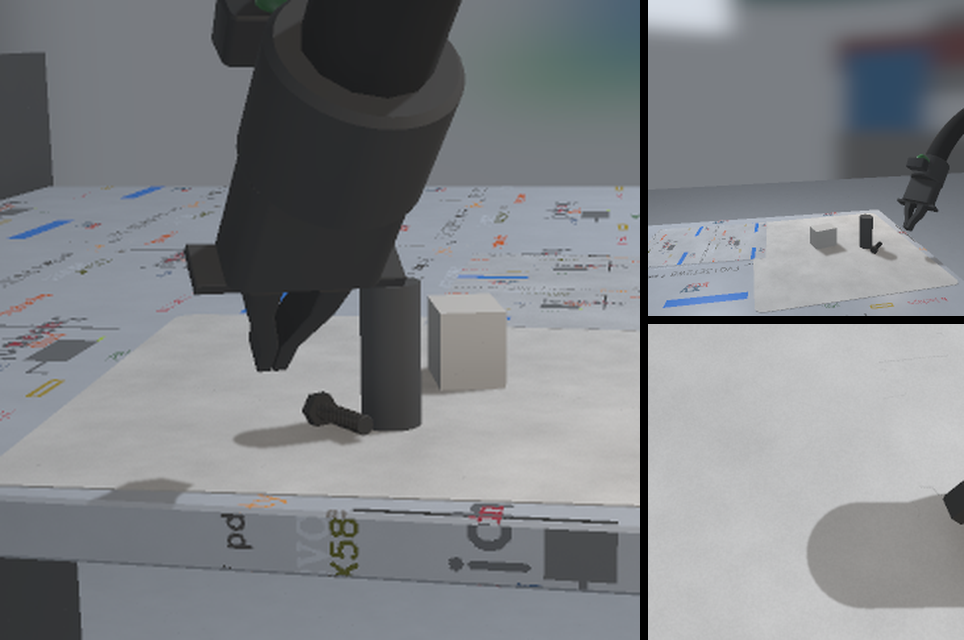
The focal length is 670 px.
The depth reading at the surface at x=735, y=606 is nineteen centimetres.
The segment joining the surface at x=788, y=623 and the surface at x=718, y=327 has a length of eleven centimetres.
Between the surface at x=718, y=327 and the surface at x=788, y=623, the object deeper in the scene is the surface at x=718, y=327.
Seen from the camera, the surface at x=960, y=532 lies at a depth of twenty centimetres.
